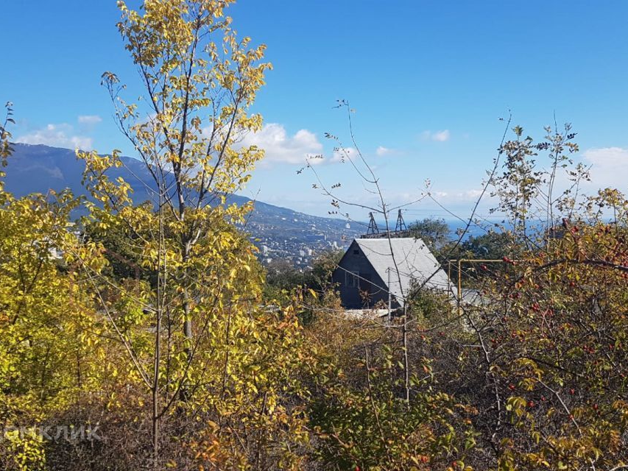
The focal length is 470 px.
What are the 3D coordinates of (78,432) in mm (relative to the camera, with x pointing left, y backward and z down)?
(3355, -6806, 2808)

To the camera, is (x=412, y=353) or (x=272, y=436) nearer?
(x=272, y=436)

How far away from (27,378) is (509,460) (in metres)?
6.38

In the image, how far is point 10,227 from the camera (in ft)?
20.9

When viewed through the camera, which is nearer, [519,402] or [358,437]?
[519,402]

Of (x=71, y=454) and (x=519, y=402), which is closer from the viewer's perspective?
(x=519, y=402)

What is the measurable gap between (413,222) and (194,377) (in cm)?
3868

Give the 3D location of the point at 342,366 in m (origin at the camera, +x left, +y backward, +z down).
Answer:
(-0.51, -8.37, 2.34)

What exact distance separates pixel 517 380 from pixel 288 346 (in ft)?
8.37

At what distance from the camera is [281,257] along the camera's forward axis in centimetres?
6740

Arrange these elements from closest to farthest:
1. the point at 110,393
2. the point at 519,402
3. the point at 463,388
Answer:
1. the point at 519,402
2. the point at 110,393
3. the point at 463,388

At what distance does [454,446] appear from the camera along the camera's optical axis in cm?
390

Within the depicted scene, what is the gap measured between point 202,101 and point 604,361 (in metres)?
5.98

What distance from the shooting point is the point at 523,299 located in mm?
5346

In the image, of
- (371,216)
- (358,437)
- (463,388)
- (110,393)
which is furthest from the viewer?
(463,388)

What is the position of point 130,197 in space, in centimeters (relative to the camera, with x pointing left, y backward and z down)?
(251, -652, -52)

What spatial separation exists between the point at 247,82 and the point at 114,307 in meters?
3.94

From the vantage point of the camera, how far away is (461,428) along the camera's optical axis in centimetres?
634

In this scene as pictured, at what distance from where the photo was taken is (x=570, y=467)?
8.42 ft

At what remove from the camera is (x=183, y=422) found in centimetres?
604

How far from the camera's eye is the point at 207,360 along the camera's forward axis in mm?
5347

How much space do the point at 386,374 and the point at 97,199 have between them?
479 cm

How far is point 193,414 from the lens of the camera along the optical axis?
19.7ft
